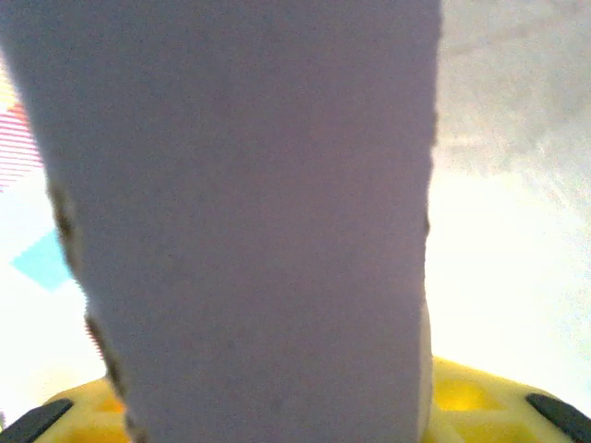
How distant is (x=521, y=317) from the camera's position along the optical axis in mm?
160

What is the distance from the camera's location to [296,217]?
0.171 feet

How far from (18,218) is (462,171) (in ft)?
2.208

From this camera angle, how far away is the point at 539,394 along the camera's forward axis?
64mm

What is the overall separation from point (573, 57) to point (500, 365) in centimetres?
19.4

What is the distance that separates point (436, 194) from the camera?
146 millimetres

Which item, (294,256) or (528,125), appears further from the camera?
(528,125)

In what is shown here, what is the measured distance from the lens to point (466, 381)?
0.230ft

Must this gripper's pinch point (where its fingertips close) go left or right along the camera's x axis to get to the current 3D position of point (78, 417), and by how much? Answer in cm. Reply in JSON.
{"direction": "left", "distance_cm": 3.7}

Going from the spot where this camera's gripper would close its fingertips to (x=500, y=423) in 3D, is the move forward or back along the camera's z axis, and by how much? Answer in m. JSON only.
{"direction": "back", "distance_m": 0.035}

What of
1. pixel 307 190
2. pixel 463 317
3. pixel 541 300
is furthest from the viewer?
pixel 463 317

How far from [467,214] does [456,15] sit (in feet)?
0.248

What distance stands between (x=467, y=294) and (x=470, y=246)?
0.044 m

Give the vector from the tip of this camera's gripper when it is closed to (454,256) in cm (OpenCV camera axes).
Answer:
(7.4, -2.0, 7.5)

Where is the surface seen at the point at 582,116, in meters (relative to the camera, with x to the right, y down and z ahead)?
(0.066, -0.024, 0.082)

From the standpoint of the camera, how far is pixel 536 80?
0.084 metres

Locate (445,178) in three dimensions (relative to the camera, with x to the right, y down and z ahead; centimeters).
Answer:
(5.7, -1.6, 13.5)

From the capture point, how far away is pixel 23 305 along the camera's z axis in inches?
24.70

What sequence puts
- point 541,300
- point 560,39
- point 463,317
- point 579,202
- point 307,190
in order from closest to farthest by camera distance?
point 307,190
point 560,39
point 579,202
point 541,300
point 463,317

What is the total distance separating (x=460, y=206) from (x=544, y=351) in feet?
0.288

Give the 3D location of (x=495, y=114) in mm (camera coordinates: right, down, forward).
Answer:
(56, -30, 99)

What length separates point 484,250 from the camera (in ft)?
0.484

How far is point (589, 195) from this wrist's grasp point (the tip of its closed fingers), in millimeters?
88

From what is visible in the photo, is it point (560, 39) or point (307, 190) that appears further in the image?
point (560, 39)

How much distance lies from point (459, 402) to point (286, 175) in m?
0.056

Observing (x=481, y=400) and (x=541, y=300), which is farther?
(x=541, y=300)

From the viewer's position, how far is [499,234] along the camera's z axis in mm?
134
